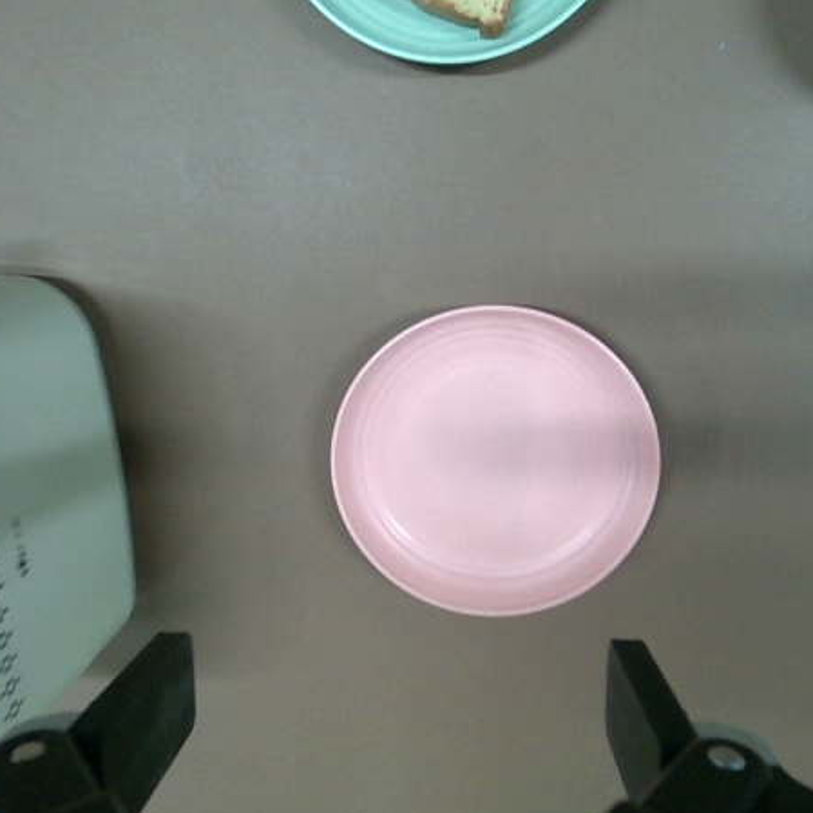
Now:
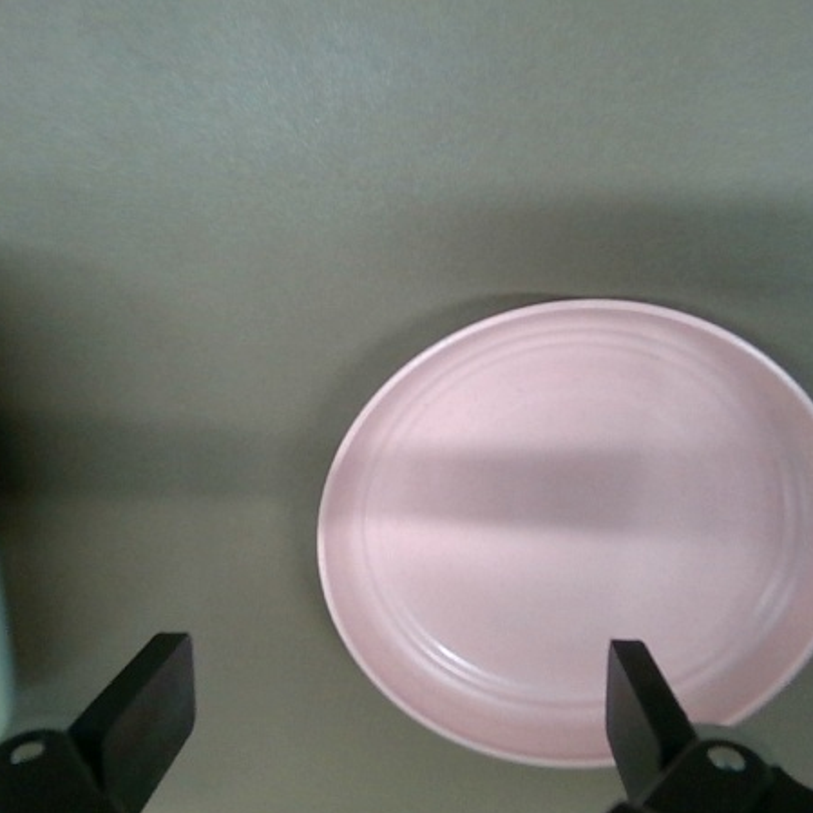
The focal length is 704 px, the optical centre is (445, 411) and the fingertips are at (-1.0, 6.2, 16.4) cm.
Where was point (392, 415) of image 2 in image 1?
[374, 384]
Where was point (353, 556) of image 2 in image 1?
[354, 479]
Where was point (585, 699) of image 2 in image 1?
[509, 575]
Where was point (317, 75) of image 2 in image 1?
[320, 186]
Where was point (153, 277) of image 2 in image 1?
[226, 310]
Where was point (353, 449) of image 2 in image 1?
[350, 406]
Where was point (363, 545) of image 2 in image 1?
[360, 472]
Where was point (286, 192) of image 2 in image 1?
[305, 254]
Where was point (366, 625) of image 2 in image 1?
[365, 526]
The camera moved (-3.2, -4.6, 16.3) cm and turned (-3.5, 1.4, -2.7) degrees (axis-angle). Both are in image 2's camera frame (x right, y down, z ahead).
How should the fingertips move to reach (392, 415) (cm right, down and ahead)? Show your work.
Match in image 1: (374, 384)
Lens distortion: small
Without the rotation = (374, 384) rotated by (3.5, -1.4, 2.7) degrees = (359, 337)
Shift in y = 337 - 415 = -78 px
Pixels from centre = 337 - 411 = -74 px
Depth = (focal length * move down - pixels from centre * move ahead) / shift = (704 * (-4.6) - (-74) * 16.3) / (-78) = (-3238.4 - (-1206.2)) / (-78) = -2032.2 / (-78) = 26.1 cm
Right of the camera = (x - centre x) * depth / focal length = (392 - 445) * 26.1 / 704 = -2.0 cm
Down from the camera = (y - centre y) * depth / focal length = (415 - 411) * 26.1 / 704 = 0.1 cm
Offset = (right, down, depth) - fingertips = (-2.0, 0.1, 26.1) - (-1.0, 6.2, 16.4) = (-1.0, -6.1, 9.7) cm
If I closed now, would that point be between the fingertips? no
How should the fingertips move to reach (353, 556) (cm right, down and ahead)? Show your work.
Match in image 1: (354, 479)
Lens distortion: small
Without the rotation = (354, 479) rotated by (3.5, -1.4, 2.7) degrees = (335, 431)
Shift in y = 431 - 556 = -125 px
Pixels from centre = 431 - 411 = 20 px
Depth = (focal length * move down - pixels from centre * move ahead) / shift = (704 * (-4.6) - 20 * 16.3) / (-125) = (-3238.4 - 326) / (-125) = -3564.4 / (-125) = 28.5 cm
Right of the camera = (x - centre x) * depth / focal length = (353 - 445) * 28.5 / 704 = -3.7 cm
Down from the camera = (y - centre y) * depth / focal length = (556 - 411) * 28.5 / 704 = 5.9 cm
Offset = (right, down, depth) - fingertips = (-3.7, 5.9, 28.5) - (-1.0, 6.2, 16.4) = (-2.7, -0.3, 12.1) cm
If I closed now, would that point be between the fingertips? no
